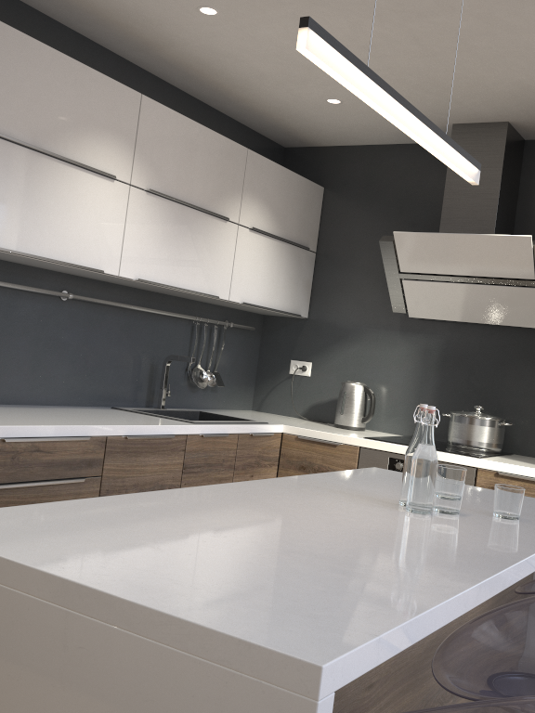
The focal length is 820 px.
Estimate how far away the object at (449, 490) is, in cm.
210.5
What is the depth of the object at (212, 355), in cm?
460.8
